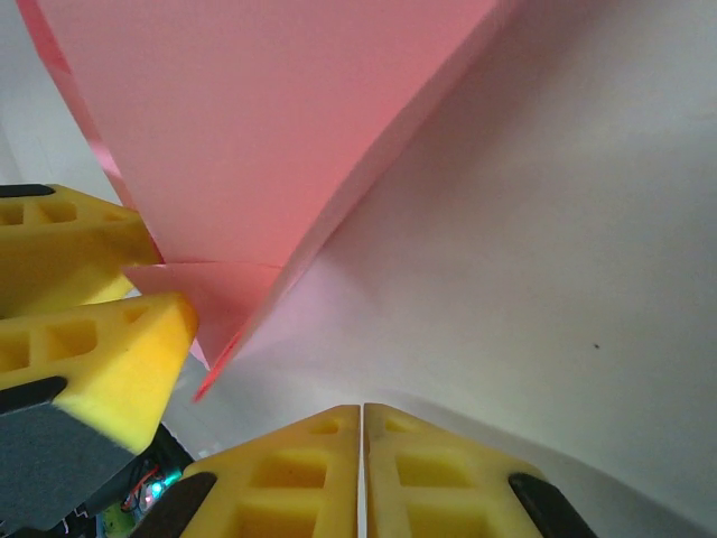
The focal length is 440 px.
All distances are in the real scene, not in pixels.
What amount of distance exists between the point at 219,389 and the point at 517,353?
0.17 meters

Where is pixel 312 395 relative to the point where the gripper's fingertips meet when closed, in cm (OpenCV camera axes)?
(-1.5, 0.6, 4.6)

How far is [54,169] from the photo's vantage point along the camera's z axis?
1.127ft

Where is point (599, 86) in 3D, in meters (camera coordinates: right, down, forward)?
(0.030, -0.023, 0.054)

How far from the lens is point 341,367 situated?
0.397 ft

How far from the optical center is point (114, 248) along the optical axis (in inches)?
5.34

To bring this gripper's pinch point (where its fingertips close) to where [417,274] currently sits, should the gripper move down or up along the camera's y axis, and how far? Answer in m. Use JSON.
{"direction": "up", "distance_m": 0.033}

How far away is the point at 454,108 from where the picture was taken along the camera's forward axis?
7.0 centimetres

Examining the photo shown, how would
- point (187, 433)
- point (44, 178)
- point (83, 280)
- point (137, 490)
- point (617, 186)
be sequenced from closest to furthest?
point (617, 186), point (83, 280), point (187, 433), point (137, 490), point (44, 178)

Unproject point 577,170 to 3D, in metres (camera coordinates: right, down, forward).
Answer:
(0.030, -0.013, 0.060)

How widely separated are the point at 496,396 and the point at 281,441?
41mm

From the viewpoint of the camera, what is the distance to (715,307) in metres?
0.05

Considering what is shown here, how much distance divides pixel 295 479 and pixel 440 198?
0.05 meters

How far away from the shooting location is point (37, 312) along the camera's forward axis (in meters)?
0.13

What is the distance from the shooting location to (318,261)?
0.369 ft

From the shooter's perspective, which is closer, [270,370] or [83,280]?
[83,280]

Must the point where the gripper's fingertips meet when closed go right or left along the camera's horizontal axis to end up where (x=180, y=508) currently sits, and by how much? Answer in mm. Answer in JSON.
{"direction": "left", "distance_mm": 24}

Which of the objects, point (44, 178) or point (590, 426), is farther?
point (44, 178)

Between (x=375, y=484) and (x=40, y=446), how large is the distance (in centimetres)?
7.7

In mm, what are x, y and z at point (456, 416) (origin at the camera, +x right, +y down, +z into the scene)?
(21, 31, 93)

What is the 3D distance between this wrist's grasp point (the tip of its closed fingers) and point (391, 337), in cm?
2.0

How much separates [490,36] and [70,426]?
0.357 feet

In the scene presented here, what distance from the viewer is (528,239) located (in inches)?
2.69

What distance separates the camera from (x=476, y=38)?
0.06 m

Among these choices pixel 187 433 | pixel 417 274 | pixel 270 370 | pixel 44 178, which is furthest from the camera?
pixel 44 178

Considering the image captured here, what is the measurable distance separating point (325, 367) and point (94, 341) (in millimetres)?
60

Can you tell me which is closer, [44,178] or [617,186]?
[617,186]
